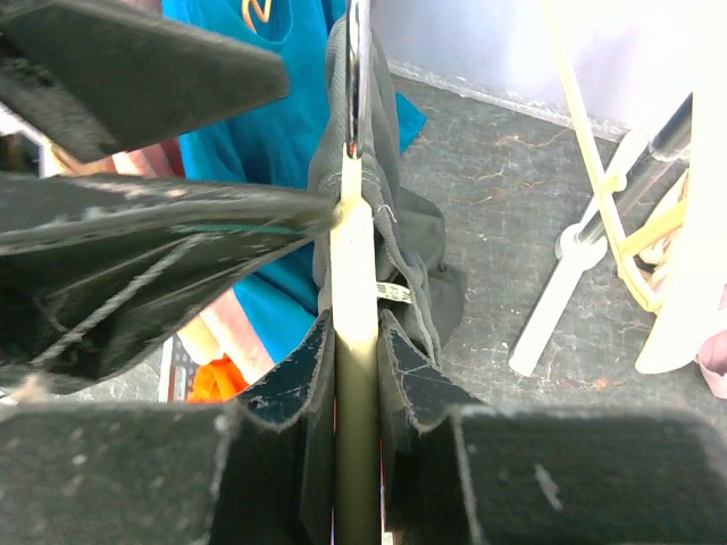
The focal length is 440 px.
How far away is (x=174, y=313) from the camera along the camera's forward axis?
121 millimetres

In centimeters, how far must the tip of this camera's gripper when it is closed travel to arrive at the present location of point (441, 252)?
47.2

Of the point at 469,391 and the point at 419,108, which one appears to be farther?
the point at 419,108

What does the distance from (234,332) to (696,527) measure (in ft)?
1.13

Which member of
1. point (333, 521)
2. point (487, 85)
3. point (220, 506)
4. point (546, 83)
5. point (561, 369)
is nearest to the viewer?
point (220, 506)

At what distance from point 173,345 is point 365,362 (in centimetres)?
48.4

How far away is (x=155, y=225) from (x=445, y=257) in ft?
1.78

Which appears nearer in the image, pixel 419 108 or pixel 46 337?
pixel 46 337

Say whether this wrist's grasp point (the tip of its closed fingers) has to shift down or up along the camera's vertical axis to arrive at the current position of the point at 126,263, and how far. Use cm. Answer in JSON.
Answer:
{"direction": "up", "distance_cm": 1.9}

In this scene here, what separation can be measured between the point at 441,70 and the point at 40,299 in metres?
0.68

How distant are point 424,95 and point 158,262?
66.6 centimetres

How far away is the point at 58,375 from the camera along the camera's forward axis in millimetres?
106

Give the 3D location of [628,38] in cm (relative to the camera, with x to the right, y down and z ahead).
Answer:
(29.9, -26.6, 49.5)

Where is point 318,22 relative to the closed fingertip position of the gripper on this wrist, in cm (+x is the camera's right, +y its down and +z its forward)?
(-3.4, -21.7, 20.1)

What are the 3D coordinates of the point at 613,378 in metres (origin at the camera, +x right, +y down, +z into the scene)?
(0.305, 0.128, 0.535)

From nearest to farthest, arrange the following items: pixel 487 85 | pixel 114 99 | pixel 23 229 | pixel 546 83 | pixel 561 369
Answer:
1. pixel 23 229
2. pixel 114 99
3. pixel 561 369
4. pixel 546 83
5. pixel 487 85

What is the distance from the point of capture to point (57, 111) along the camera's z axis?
129 millimetres

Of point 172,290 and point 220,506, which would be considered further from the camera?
point 172,290

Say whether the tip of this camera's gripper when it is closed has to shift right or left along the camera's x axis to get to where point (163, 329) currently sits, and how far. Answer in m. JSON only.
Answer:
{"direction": "left", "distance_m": 0.053}

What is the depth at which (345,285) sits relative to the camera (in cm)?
12.0

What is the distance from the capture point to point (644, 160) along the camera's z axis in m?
0.36

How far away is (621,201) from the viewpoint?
0.42 meters

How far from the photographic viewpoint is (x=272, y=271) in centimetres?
30.7

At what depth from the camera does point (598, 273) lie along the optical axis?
1.889 feet

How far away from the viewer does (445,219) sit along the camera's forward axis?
24.69 inches

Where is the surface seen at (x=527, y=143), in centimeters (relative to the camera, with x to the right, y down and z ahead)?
(24.0, -19.1, 64.6)

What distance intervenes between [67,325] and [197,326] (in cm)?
24.6
